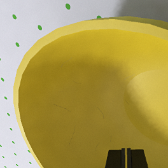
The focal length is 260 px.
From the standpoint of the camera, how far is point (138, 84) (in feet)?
0.478

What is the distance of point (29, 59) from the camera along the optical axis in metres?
0.113

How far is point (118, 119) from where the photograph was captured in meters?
0.167

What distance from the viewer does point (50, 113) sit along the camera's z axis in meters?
0.154

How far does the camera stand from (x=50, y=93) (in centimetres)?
14.7

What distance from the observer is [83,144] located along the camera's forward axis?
169 mm

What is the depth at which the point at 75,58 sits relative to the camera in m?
0.134

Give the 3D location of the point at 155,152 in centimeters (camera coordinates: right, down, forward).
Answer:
(4.6, 4.4, 16.3)

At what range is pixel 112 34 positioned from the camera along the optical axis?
11.5 centimetres

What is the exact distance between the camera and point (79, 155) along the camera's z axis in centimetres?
16.8
